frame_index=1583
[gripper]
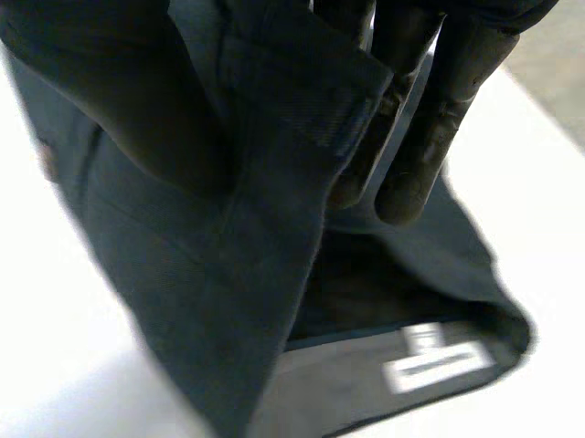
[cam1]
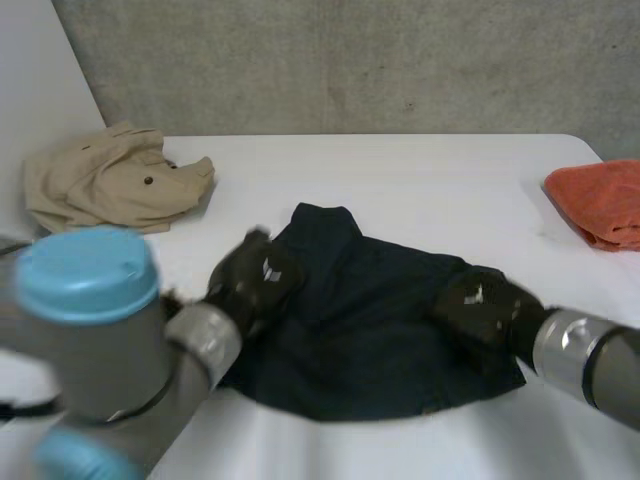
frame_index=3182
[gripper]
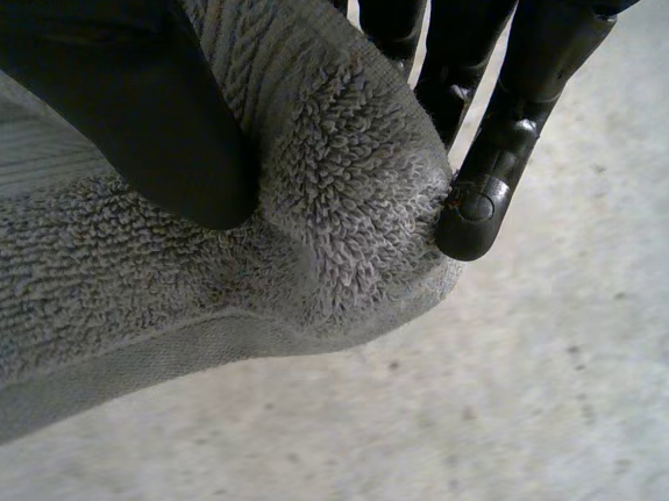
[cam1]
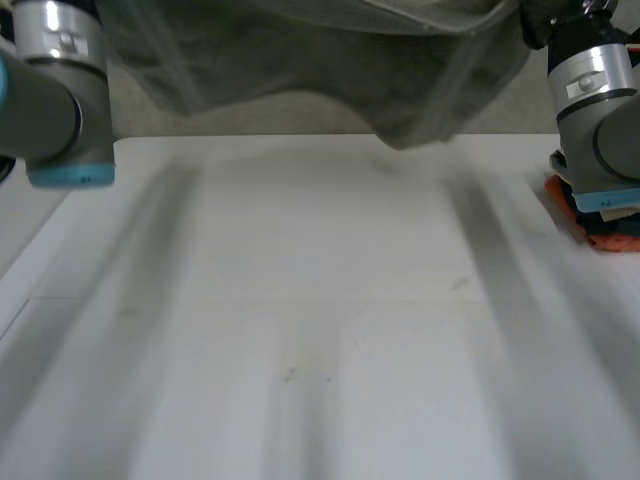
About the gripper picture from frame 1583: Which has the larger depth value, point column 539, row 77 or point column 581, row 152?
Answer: point column 539, row 77
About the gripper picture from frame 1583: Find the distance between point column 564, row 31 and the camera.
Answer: 59.5 centimetres
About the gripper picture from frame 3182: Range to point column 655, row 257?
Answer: 72.8 centimetres
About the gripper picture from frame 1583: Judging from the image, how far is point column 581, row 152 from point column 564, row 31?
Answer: 21.6 centimetres
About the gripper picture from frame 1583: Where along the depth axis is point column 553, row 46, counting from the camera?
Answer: 61.0 centimetres
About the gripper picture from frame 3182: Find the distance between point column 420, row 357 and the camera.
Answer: 55.6 centimetres
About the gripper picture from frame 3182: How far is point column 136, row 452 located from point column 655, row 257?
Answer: 77.9 centimetres
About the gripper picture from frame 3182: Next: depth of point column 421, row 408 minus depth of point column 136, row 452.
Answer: 9.9 centimetres
